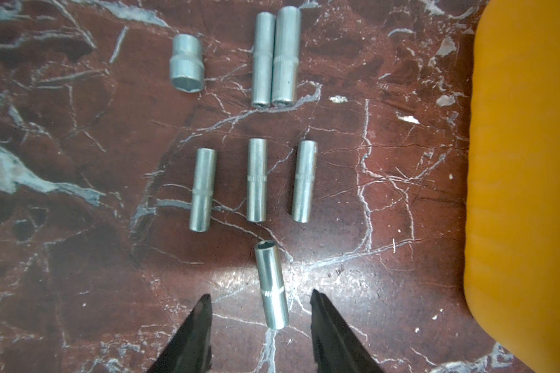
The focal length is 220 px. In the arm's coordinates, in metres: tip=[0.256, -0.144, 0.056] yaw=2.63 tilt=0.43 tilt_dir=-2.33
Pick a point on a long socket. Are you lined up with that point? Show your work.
Long socket: at (266, 249)
Where the gripper would land: (256, 268)
Gap right in the image ≈ 0.005 m
Gap up in the image ≈ 0.011 m
Image right, in the arm's axes = (cos(yaw), sin(yaw)) = (cos(2.63), sin(2.63)) = (-0.872, 0.490)
Image up, in the arm's axes = (-sin(yaw), cos(yaw)) = (-0.490, -0.872)
Move = gap right × image right + gap up × image up = 0.005 × (-0.872, 0.490) + 0.011 × (-0.490, -0.872) = (-0.010, -0.007) m
Target = tip + move = (0.256, -0.144) + (-0.010, -0.007) = (0.246, -0.151) m
Distance to move = √((-0.010)² + (-0.007)²) = 0.012 m
Lined up (within 0.02 m)? 0.012 < 0.02, so yes
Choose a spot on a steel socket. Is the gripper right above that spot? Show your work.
Steel socket: at (290, 16)
Where the gripper would land: (256, 268)
Gap right in the image ≈ 0.018 m
Gap up in the image ≈ 0.134 m
Image right, in the arm's axes = (cos(yaw), sin(yaw)) = (cos(2.63), sin(2.63)) = (-0.872, 0.490)
Image up, in the arm's axes = (-sin(yaw), cos(yaw)) = (-0.490, -0.872)
Move = gap right × image right + gap up × image up = 0.018 × (-0.872, 0.490) + 0.134 × (-0.490, -0.872) = (-0.081, -0.108) m
Target = tip + move = (0.256, -0.144) + (-0.081, -0.108) = (0.175, -0.252) m
Distance to move = √((-0.081)² + (-0.108)²) = 0.135 m
Lined up (within 0.02 m)? 0.135 ≥ 0.02, so no
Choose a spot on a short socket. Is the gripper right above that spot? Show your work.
Short socket: at (187, 56)
Where the gripper would land: (256, 268)
Gap right in the image ≈ -0.037 m
Gap up in the image ≈ 0.110 m
Image right, in the arm's axes = (cos(yaw), sin(yaw)) = (cos(2.63), sin(2.63)) = (-0.872, 0.490)
Image up, in the arm's axes = (-sin(yaw), cos(yaw)) = (-0.490, -0.872)
Move = gap right × image right + gap up × image up = -0.037 × (-0.872, 0.490) + 0.110 × (-0.490, -0.872) = (-0.022, -0.114) m
Target = tip + move = (0.256, -0.144) + (-0.022, -0.114) = (0.234, -0.258) m
Distance to move = √((-0.022)² + (-0.114)²) = 0.116 m
Lined up (within 0.02 m)? 0.116 ≥ 0.02, so no
